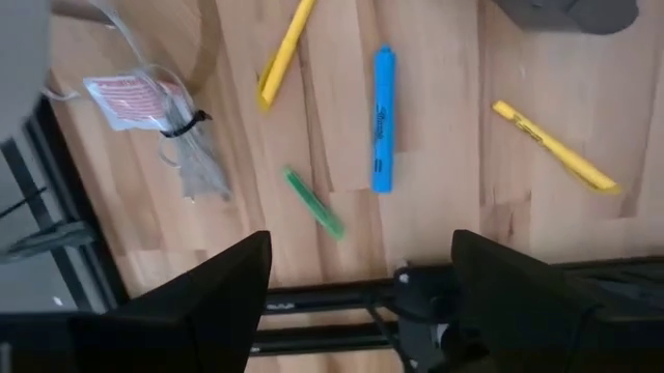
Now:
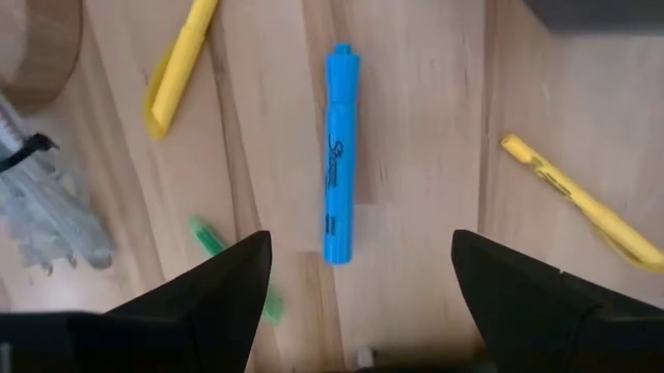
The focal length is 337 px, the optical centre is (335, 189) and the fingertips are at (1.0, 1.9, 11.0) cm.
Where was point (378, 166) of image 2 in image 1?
[410, 125]
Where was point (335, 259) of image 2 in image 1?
[381, 189]
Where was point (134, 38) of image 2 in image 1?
[250, 48]
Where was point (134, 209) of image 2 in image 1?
[244, 162]
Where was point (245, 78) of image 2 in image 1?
[320, 69]
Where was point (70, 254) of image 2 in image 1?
[206, 192]
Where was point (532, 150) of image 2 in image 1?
[514, 110]
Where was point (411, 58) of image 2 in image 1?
[429, 51]
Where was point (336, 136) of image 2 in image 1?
[382, 105]
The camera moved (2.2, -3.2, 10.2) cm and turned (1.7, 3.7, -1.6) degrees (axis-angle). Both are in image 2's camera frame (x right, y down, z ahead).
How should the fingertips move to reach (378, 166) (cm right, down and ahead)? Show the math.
Match in image 1: (410, 125)
Lens distortion: small
Corrected for the turn = (410, 125) rotated by (-1.7, -3.7, 1.6) degrees = (389, 138)
Parallax in y = 138 − 166 = -28 px
Pixels from centre = 138 − 189 = -51 px
Depth = (focal length × move down − pixels from centre × move ahead) ÷ parallax = (337 × (-3.2) − (-51) × 10.2) ÷ (-28) = (-1078.4 − (-520.2)) ÷ (-28) = -558.2 ÷ (-28) = 19.9 cm
Right of the camera = (x − centre x) × depth ÷ focal length = (378 − 335) × 19.9 ÷ 337 = 2.5 cm
Down from the camera = (y − centre y) × depth ÷ focal length = (166 − 189) × 19.9 ÷ 337 = -1.4 cm
Offset = (right, down, depth) − fingertips = (2.5, -1.4, 19.9) − (1.0, 1.9, 11.0) = (1.5, -3.3, 8.9) cm
Between the fingers? no
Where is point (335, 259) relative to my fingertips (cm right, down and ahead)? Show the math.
Match in image 1: (381, 189)
Lens distortion: small
Corrected for the turn = (381, 189) rotated by (-1.7, -3.7, 1.6) degrees = (359, 200)
Parallax in y = 200 − 259 = -59 px
Pixels from centre = 200 − 189 = 11 px
Depth = (focal length × move down − pixels from centre × move ahead) ÷ parallax = (337 × (-3.2) − 11 × 10.2) ÷ (-59) = (-1078.4 − 112.2) ÷ (-59) = -1190.6 ÷ (-59) = 20.2 cm
Right of the camera = (x − centre x) × depth ÷ focal length = (335 − 335) × 20.2 ÷ 337 = 0.0 cm
Down from the camera = (y − centre y) × depth ÷ focal length = (259 − 189) × 20.2 ÷ 337 = 4.2 cm
Offset = (right, down, depth) − fingertips = (0.0, 4.2, 20.2) − (1.0, 1.9, 11.0) = (-1.0, 2.3, 9.2) cm
Between the fingers? no
